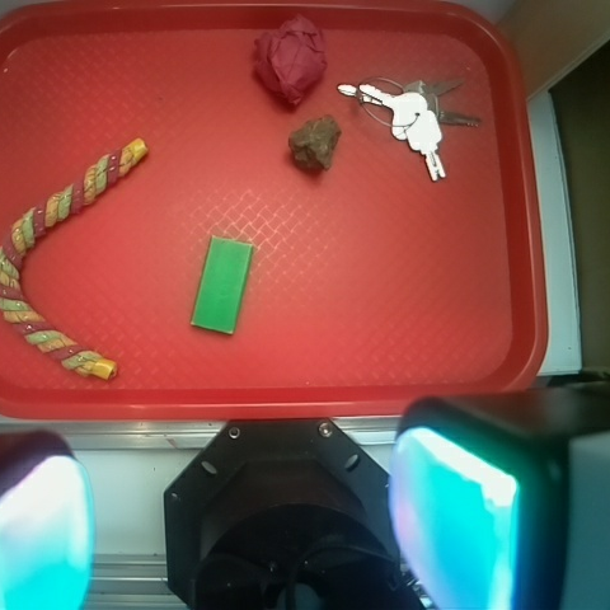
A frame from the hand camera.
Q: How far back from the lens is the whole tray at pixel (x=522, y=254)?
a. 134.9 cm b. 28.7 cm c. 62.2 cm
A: b
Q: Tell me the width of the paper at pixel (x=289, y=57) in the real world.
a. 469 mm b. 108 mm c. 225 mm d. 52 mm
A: d
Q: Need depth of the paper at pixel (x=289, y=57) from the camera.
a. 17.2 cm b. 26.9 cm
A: b
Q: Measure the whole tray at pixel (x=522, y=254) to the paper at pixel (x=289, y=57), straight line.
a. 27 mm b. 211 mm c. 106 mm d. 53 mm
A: b
